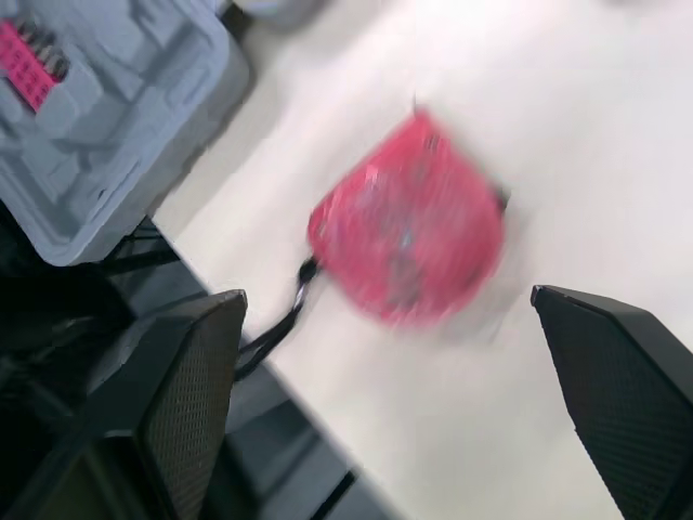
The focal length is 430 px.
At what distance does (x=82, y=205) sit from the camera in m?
0.182

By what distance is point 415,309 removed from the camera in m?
0.135

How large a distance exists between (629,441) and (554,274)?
7.5cm

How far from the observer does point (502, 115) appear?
5.60 inches

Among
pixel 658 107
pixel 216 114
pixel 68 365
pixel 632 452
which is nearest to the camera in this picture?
pixel 632 452

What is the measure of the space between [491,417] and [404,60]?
127mm

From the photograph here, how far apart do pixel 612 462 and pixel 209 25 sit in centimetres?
16.9

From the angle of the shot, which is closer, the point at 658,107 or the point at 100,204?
the point at 658,107

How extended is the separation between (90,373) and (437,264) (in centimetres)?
26.0

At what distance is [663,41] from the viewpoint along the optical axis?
0.424 ft

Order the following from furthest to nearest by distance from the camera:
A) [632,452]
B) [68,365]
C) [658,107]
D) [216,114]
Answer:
[68,365], [216,114], [658,107], [632,452]

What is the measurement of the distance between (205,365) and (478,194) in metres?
0.091

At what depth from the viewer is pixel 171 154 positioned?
160mm

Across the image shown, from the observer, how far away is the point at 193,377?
2.78 inches

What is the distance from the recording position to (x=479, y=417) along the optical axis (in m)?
0.142

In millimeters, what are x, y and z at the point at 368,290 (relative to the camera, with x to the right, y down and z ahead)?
(6, 10, 140)

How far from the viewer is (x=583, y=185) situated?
0.442ft

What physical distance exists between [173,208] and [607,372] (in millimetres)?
162

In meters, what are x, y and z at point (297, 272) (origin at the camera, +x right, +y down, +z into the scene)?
(-0.020, 0.005, 0.162)

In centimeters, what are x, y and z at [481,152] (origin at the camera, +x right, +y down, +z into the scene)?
(4.5, -3.6, 14.4)

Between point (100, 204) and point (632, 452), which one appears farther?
point (100, 204)

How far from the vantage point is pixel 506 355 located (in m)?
0.140

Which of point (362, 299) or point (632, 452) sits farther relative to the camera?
point (362, 299)
